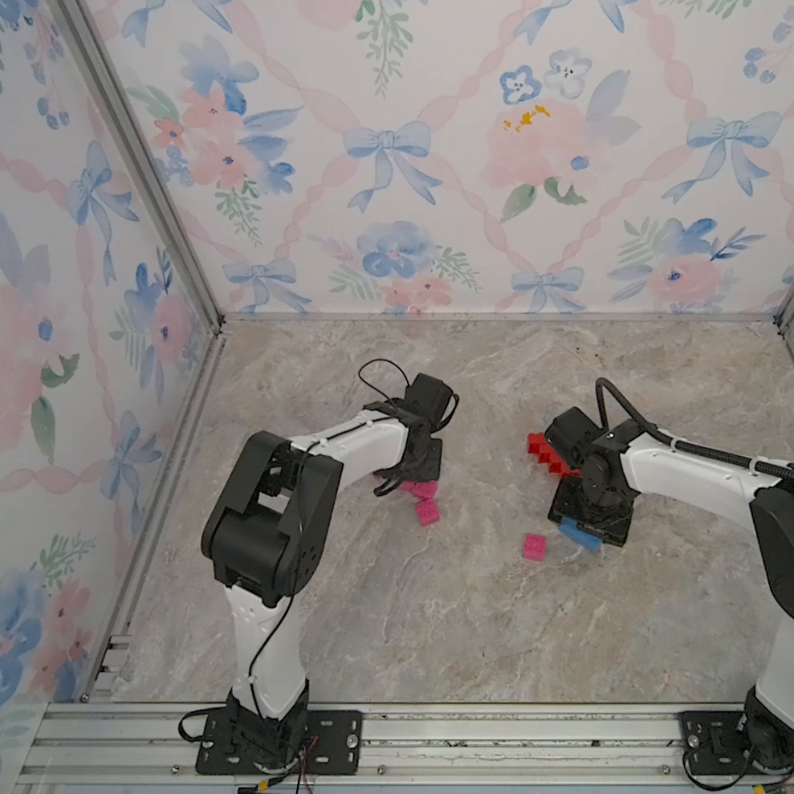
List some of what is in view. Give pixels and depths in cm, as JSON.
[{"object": "aluminium corner post", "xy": [202, 289], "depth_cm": 118.3}]
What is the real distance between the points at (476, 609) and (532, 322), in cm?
59.4
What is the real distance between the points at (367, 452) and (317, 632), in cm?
39.2
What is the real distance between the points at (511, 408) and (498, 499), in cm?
18.5
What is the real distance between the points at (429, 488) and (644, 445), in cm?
41.8
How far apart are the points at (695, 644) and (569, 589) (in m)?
0.184
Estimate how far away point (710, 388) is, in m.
1.127
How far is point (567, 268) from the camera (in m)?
1.180
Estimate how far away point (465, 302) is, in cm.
123.7
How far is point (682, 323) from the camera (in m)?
1.232
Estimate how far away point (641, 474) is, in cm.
66.2
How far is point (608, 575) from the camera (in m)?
0.900
